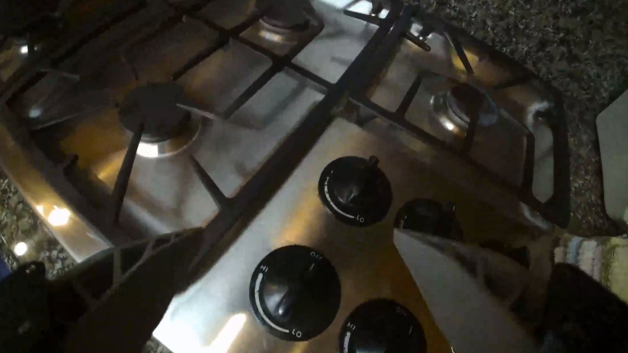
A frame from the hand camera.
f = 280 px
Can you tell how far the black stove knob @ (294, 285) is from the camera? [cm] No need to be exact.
20
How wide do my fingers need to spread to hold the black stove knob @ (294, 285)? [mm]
68
